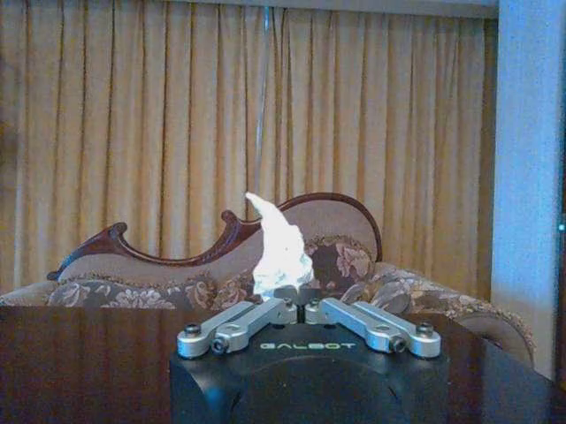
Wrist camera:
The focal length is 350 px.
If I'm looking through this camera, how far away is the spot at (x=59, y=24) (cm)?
225.2 cm, roughly.
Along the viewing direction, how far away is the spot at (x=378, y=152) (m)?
Somewhere near 2.401 m.
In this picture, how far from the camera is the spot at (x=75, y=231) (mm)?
Depth: 2292 mm.
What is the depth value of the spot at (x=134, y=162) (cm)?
Maybe 228.3 cm.
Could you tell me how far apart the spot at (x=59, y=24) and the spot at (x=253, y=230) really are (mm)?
About 1914 mm, straight-line.
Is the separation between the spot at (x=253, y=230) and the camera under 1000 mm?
no
